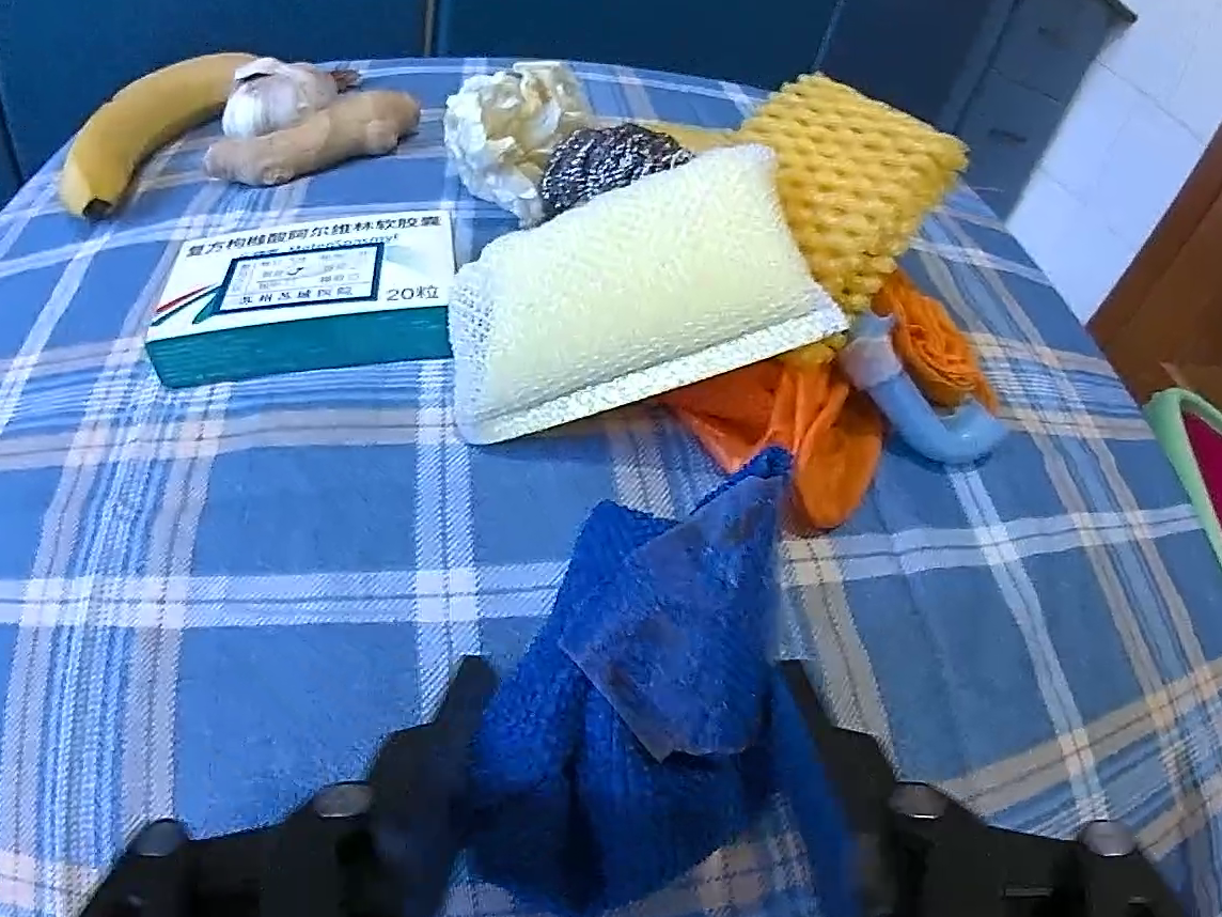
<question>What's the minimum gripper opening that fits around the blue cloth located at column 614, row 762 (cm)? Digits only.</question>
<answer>4.0</answer>
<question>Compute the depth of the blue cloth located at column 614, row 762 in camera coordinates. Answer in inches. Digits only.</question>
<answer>3.6</answer>
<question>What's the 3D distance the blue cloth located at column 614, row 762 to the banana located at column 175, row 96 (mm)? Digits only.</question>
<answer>345</answer>
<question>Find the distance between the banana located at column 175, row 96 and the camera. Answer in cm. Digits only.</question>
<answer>21.5</answer>
